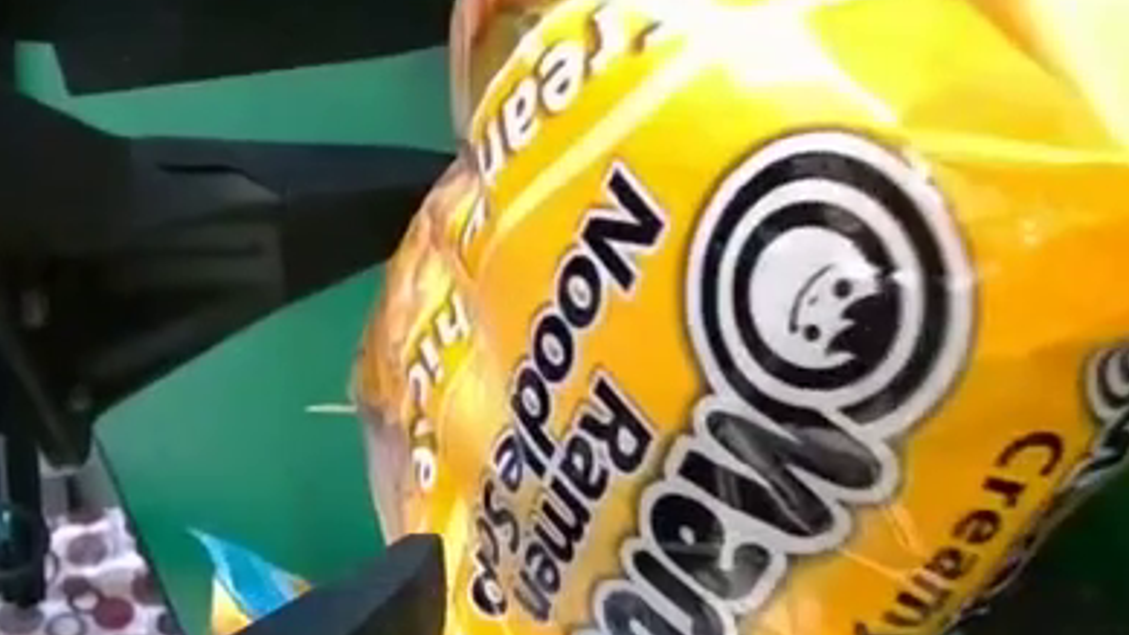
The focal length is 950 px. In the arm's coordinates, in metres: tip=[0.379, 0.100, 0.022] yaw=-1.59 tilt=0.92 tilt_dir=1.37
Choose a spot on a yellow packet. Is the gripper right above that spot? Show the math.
Yellow packet: pixel (729, 456)
Spot straight below the gripper: (728, 590)
Error right in the picture: about 0.018 m
Error up in the picture: about 0.022 m
Picture right, in the arm's axes = (cos(yaw), sin(yaw)) = (cos(-1.59), sin(-1.59)) = (-0.019, -1.000)
Picture up, in the arm's axes = (-sin(yaw), cos(yaw)) = (1.000, -0.019)
Move = error right * picture right + error up * picture up = 0.018 * (-0.019, -1.000) + 0.022 * (1.000, -0.019) = (0.022, -0.018) m
Target = tip + move = (0.379, 0.100) + (0.022, -0.018) = (0.401, 0.082) m
Distance to move = sqrt(0.022^2 + (-0.018)^2) = 0.028 m
Lined up (within 0.02 m)? 0.028 >= 0.02, so no
